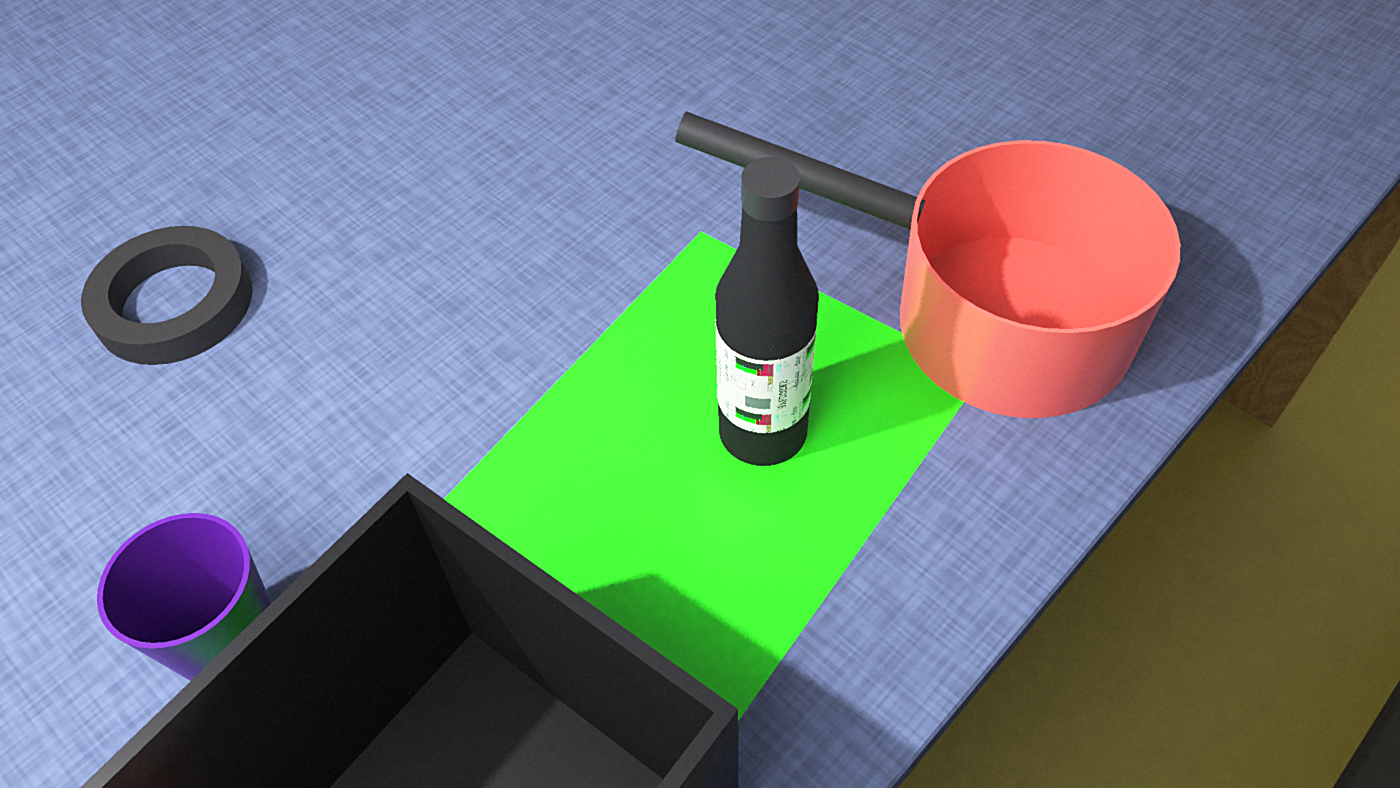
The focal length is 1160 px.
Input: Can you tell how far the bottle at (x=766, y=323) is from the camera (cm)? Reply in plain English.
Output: The depth is 64.5 cm.
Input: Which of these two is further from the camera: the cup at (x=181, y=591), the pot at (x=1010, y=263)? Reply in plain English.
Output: Looks like the pot.
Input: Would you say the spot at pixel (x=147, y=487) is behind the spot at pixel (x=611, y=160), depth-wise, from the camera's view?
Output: No
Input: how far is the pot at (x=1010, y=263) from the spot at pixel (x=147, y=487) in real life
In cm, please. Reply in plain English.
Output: approx 62.3 cm
